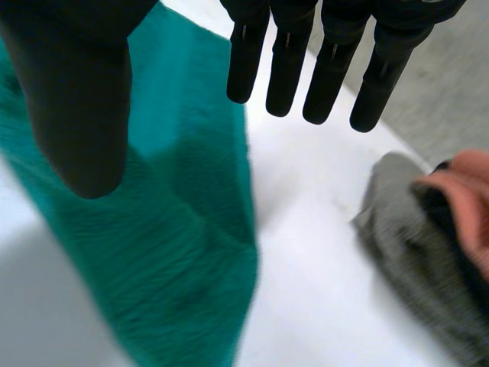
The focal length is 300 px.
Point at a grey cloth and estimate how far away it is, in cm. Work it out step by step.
Position in the image: (406, 245)
Edges: (389, 282), (452, 253)
Span in the image = √((452 − 389)² + (282 − 253)²) = 69 px
Physical span ≈ 5.8 cm
Distance from the camera = focal length × physical span / span in the image = 300 × 5.8 / 69 = 25.2 cm
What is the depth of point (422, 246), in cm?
24.1
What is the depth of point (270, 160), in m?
0.285
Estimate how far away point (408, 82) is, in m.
0.569
